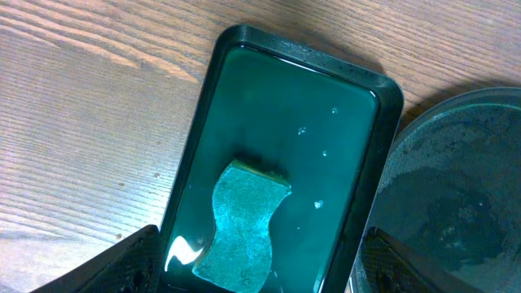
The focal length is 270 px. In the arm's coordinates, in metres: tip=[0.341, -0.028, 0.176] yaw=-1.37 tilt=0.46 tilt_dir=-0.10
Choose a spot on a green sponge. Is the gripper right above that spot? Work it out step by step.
Green sponge: pixel (250, 191)
Going straight down, the gripper lands at: (237, 179)
Gap right in the image ≈ 0.012 m
Gap up in the image ≈ -0.012 m
Image right, in the arm's axes = (cos(yaw), sin(yaw)) = (cos(-1.37), sin(-1.37)) = (0.199, -0.980)
Image up, in the arm's axes = (-sin(yaw), cos(yaw)) = (0.980, 0.199)
Move = gap right × image right + gap up × image up = 0.012 × (0.199, -0.980) + (-0.012) × (0.980, 0.199) = (-0.009, -0.014) m
Goal = tip + move = (0.341, -0.028) + (-0.009, -0.014) = (0.332, -0.042) m
Distance to move = √((-0.009)² + (-0.014)²) = 0.017 m
Lined up (within 0.02 m)? 0.017 < 0.02, so yes
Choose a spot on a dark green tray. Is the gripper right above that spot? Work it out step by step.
Dark green tray: pixel (297, 112)
Going straight down, the gripper lands at: (237, 179)
Gap right in the image ≈ 0.065 m
Gap up in the image ≈ 0.067 m
Image right, in the arm's axes = (cos(yaw), sin(yaw)) = (cos(-1.37), sin(-1.37)) = (0.199, -0.980)
Image up, in the arm's axes = (-sin(yaw), cos(yaw)) = (0.980, 0.199)
Move = gap right × image right + gap up × image up = 0.065 × (0.199, -0.980) + 0.067 × (0.980, 0.199) = (0.079, -0.050) m
Goal = tip + move = (0.341, -0.028) + (0.079, -0.050) = (0.420, -0.078) m
Distance to move = √(0.079² + (-0.050)²) = 0.093 m
Lined up (within 0.02 m)? 0.093 ≥ 0.02, so no
